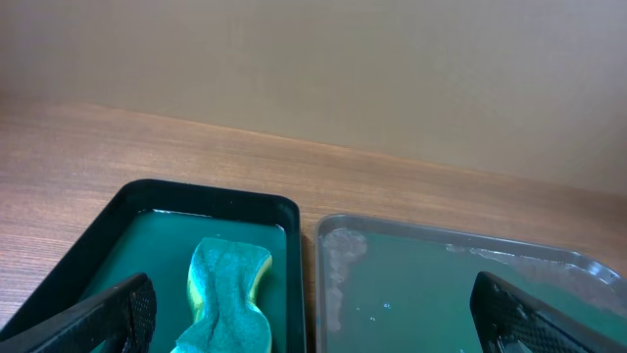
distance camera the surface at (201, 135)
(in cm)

approximately 54.9 cm

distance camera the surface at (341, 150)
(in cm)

approximately 61.4 cm

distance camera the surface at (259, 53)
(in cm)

approximately 53.1 cm

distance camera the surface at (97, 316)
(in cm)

approximately 7.1 cm

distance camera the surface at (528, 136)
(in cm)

approximately 63.0 cm

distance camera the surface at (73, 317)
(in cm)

approximately 6.7 cm

